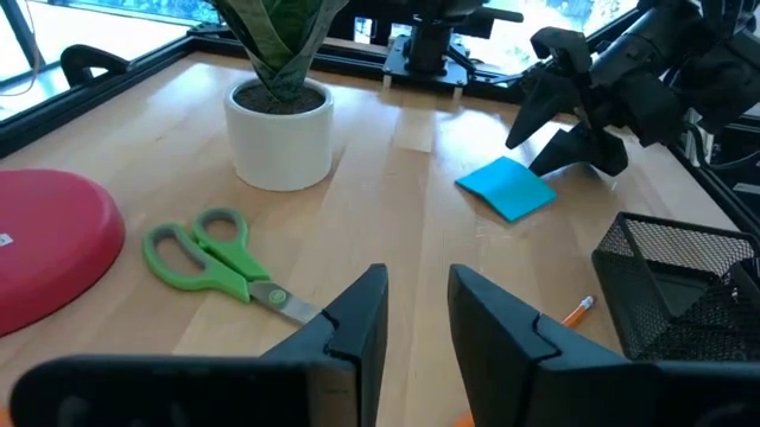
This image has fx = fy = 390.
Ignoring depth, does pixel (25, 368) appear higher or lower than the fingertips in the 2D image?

lower

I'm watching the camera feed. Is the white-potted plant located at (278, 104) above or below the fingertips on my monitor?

above

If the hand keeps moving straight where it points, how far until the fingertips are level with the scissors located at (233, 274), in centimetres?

13.9

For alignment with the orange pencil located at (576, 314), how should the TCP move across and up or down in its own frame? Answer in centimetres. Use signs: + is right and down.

(13.0, 10.7)

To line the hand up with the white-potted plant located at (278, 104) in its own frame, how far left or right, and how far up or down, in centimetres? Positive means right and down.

(-10.2, -3.3)

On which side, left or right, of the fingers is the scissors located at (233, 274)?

left

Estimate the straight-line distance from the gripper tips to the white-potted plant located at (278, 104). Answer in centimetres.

27.2

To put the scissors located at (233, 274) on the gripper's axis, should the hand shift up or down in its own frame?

down

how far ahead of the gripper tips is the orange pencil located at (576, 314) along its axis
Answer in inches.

5.6

